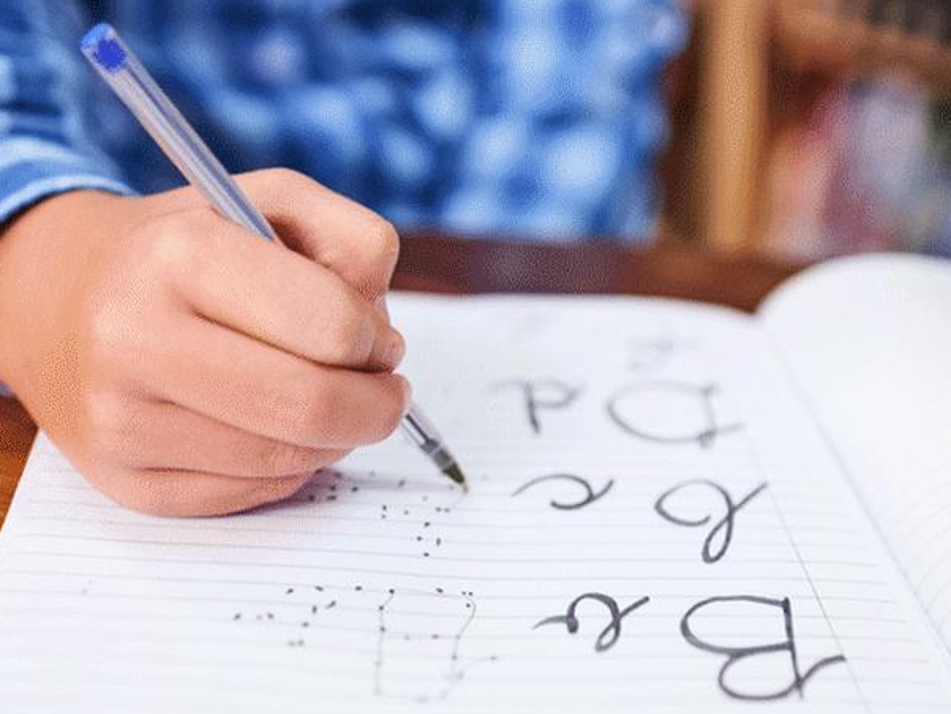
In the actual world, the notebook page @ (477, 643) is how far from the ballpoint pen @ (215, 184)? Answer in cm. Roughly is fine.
Approximately 11 cm.

